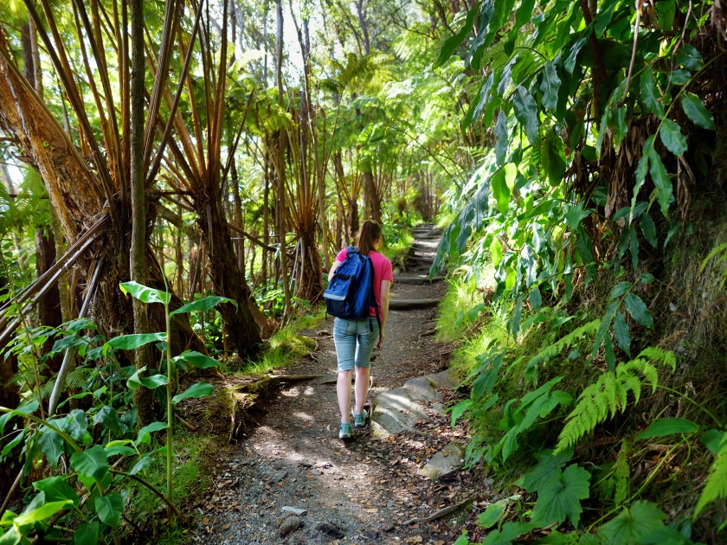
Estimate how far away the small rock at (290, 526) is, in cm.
200.2
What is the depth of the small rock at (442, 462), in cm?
242.4
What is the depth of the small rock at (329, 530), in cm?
197.3
